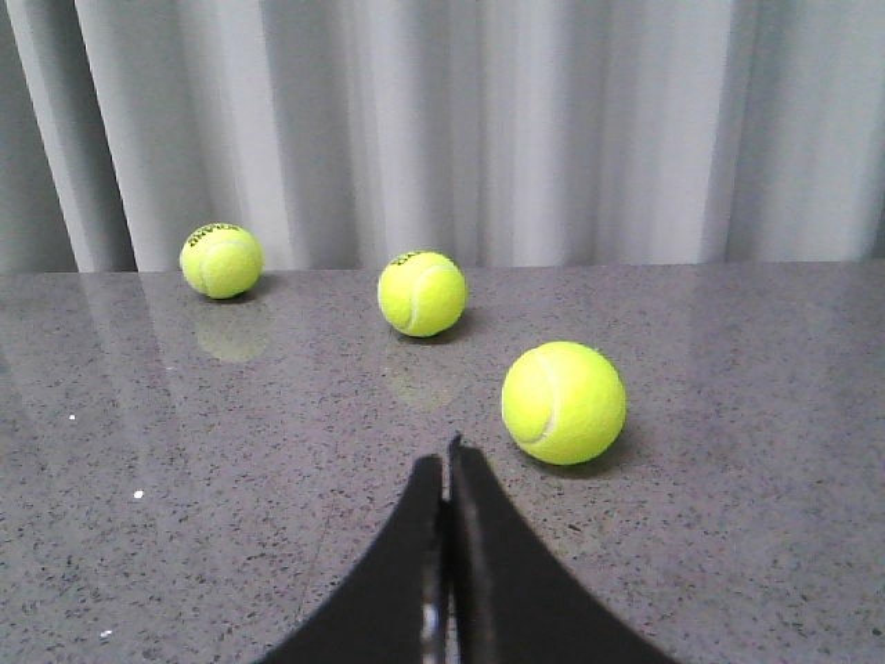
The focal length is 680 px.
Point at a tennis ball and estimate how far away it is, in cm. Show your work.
Pixel: (563, 394)
Edge pixels: (502, 403), (625, 403)
Span in pixels = 625 − 502 = 123 px
True span ≈ 6.5 cm
Depth = focal length × true span ÷ span in pixels = 680 × 6.5 ÷ 123 = 35.9 cm
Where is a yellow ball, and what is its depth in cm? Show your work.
Pixel: (422, 287)
Edge pixels: (391, 262), (453, 324)
Span in pixels = √((453 − 391)² + (324 − 262)²) = 88 px
True span ≈ 6.7 cm
Depth = focal length × true span ÷ span in pixels = 680 × 6.7 ÷ 88 = 51.8 cm
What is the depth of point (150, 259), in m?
0.693
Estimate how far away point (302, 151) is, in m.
0.645
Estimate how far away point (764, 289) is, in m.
0.605
